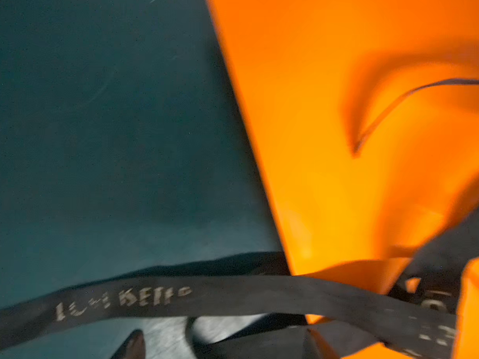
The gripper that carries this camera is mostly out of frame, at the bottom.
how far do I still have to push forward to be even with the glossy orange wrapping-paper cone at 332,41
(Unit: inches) 5.2 inches.
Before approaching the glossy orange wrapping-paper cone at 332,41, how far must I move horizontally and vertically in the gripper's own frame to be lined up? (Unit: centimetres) 7.4 centimetres to the right; 9.8 centimetres up.
